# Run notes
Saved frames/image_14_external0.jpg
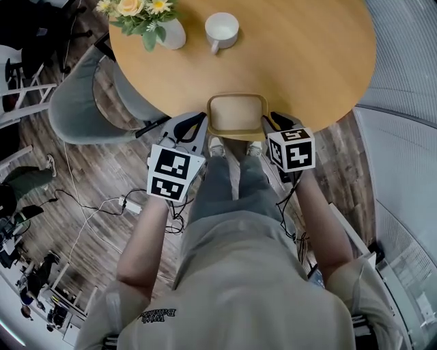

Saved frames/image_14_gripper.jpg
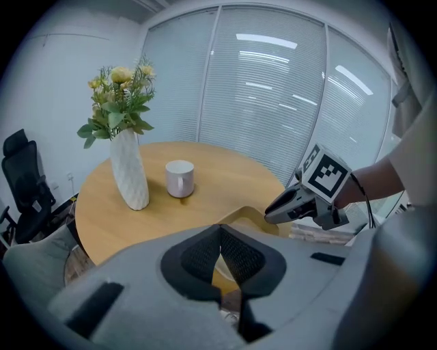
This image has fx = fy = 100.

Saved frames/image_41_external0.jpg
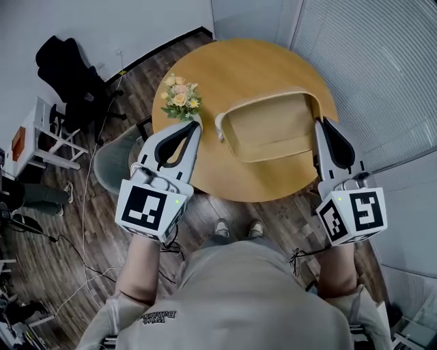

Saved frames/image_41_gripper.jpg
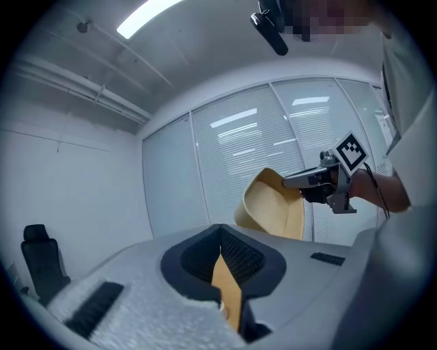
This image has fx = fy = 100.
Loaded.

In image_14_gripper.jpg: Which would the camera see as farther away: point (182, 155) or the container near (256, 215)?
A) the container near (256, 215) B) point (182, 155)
B

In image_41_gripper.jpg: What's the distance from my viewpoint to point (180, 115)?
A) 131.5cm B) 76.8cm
A

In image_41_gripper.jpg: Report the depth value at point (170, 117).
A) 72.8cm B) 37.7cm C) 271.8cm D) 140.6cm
D

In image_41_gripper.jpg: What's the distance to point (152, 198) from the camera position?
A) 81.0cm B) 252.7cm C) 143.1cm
C

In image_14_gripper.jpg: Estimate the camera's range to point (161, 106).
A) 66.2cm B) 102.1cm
B

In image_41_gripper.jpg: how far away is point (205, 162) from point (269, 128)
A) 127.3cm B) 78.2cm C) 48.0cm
B

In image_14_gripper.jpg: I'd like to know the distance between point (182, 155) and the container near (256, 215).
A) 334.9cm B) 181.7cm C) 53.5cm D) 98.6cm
C

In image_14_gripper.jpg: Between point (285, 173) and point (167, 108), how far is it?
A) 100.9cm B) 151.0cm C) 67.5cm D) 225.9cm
B

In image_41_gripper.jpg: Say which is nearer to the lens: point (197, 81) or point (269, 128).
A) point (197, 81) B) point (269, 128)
B

